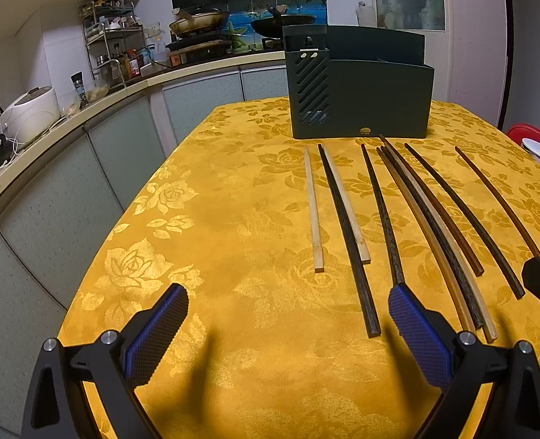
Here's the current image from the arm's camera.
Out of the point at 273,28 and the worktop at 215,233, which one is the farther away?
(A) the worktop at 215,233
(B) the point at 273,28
(B)
